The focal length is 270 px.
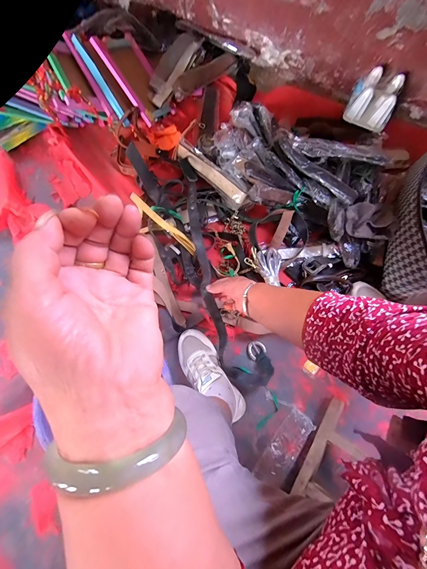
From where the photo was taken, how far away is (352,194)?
26.89 inches

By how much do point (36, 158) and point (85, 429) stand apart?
0.941 meters

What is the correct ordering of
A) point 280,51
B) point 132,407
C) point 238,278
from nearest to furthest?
point 132,407, point 238,278, point 280,51

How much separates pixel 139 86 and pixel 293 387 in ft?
2.983

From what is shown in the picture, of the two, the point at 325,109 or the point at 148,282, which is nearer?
the point at 148,282

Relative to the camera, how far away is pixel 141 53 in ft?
2.522

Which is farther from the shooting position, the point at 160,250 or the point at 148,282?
the point at 160,250

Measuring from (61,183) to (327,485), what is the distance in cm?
106.9

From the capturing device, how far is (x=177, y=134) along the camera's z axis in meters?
0.812

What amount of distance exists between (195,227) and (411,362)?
0.538 metres

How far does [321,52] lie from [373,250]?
0.604 m

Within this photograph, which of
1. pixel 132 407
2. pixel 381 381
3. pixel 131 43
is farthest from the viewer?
pixel 131 43

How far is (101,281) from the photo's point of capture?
17.2 centimetres

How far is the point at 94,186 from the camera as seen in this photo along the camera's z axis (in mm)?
785

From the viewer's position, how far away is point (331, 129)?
80.4 centimetres

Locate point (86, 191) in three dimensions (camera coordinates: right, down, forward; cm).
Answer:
(-37.2, -27.4, 78.3)

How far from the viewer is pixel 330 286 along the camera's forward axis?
2.381 ft

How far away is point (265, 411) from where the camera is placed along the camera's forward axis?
2.202 ft

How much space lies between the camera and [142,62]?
0.767 meters

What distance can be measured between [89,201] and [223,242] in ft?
1.358

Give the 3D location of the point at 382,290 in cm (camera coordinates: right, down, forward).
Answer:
(45.2, 1.5, 71.5)

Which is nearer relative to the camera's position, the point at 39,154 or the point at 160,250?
the point at 160,250

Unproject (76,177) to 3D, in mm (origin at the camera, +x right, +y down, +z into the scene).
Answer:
(-404, -315, 787)
